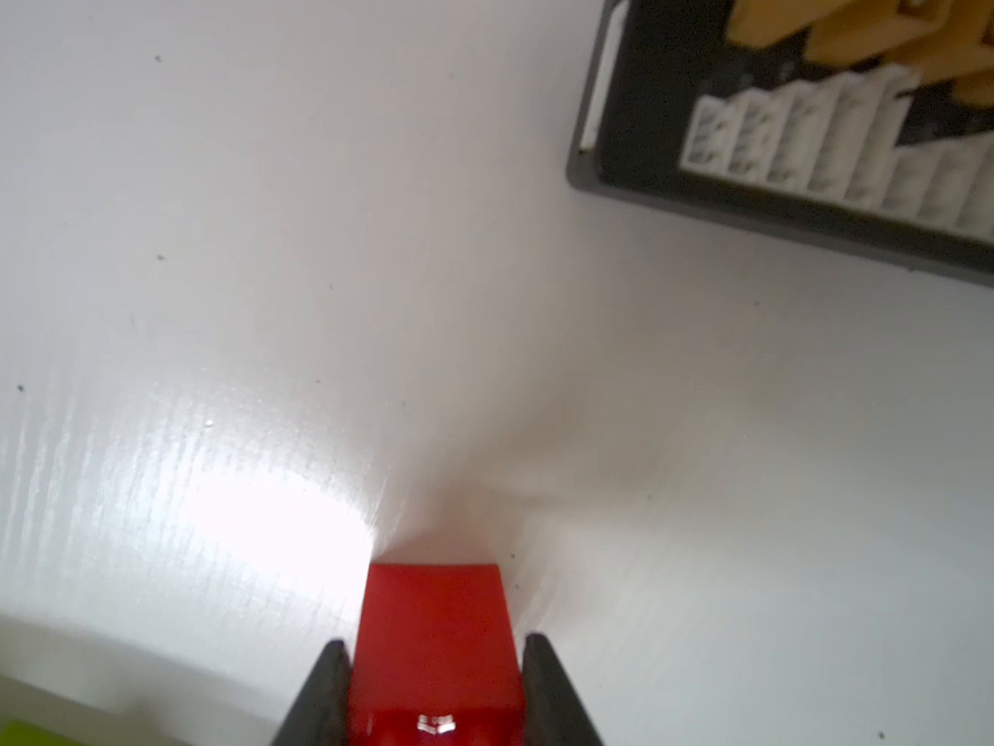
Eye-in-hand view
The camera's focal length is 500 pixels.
end effector lateral offset to the small black tray at column 865, row 144:
66 mm right
Vertical fingertip aim correction toward the small black tray at column 865, row 144 (wrist cam):
Up
gripper advance to level with the small black tray at column 865, row 144:
27 mm
